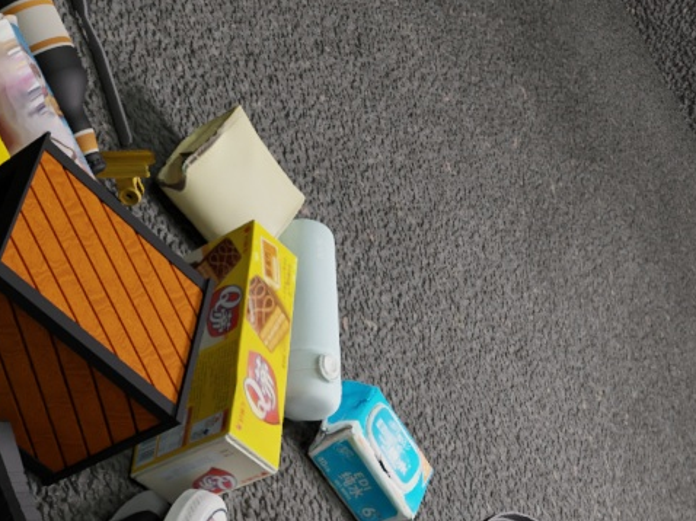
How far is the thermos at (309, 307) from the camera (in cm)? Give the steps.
Edges: (309, 219), (313, 421)
Real size across the line of sight ≈ 19.2 cm
Apparent size = √((313 − 309)² + (421 − 219)²) = 202 px
Focal length ≈ 1340 px
Distance = focal length × real size ÷ apparent size = 1340 × 19.2 ÷ 202 = 127.4 cm
